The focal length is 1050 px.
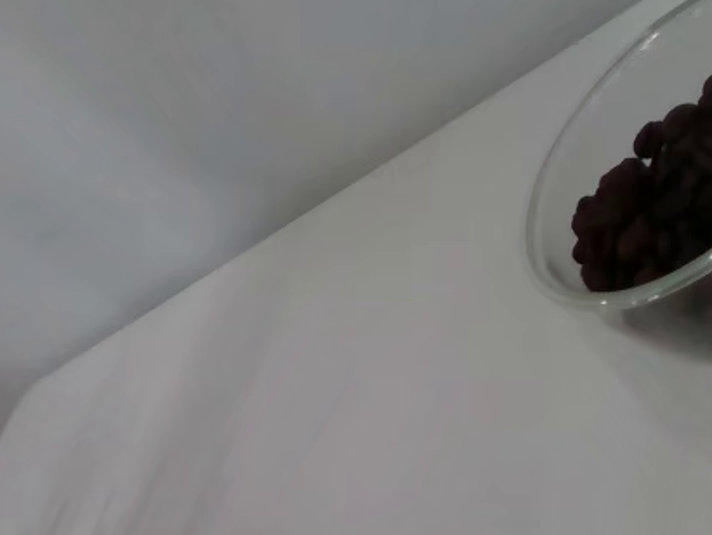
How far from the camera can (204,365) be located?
2.042ft

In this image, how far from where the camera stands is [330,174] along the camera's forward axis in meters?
0.596

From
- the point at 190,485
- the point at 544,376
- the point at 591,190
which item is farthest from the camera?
the point at 190,485

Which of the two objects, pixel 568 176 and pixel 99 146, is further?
pixel 99 146

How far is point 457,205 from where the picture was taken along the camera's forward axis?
1.545ft

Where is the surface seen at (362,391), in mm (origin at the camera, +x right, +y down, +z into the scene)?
(3, 53, 450)

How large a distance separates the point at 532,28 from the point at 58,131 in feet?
0.956

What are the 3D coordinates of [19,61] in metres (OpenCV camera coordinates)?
(-0.183, -0.112, 0.575)

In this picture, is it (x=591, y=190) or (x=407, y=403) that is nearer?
(x=591, y=190)

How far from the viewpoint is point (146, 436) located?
64.0cm

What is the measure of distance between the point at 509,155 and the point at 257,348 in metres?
0.188

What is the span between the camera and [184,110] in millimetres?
579

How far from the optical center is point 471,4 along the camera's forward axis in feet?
1.556

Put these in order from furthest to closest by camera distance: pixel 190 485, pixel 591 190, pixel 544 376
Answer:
pixel 190 485 > pixel 544 376 > pixel 591 190

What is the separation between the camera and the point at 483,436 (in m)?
0.363

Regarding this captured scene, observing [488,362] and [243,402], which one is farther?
[243,402]

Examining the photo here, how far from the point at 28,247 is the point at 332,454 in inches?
14.46

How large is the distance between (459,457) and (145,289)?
41.8 centimetres

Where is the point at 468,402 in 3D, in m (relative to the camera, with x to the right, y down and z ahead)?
(0.041, 0.049, 0.381)

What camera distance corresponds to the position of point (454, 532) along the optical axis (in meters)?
0.349

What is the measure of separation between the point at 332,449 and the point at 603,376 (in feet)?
0.495

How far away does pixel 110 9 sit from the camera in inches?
20.81

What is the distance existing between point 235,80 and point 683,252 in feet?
1.209
